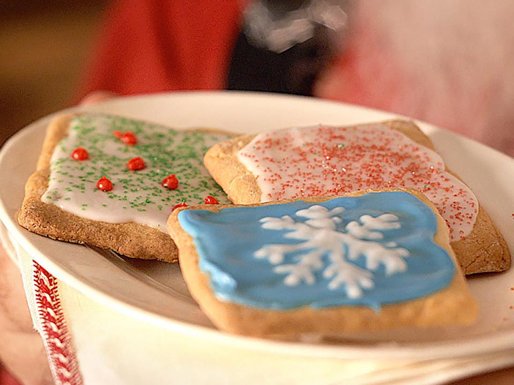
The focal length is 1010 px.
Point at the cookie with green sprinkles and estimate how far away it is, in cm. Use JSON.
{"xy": [118, 182], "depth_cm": 34.7}
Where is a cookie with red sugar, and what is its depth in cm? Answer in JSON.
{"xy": [358, 171], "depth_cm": 34.2}
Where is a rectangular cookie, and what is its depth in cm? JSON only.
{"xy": [322, 263], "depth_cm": 27.5}
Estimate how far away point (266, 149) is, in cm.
35.9
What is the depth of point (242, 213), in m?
0.298
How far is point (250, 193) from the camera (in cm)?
33.5
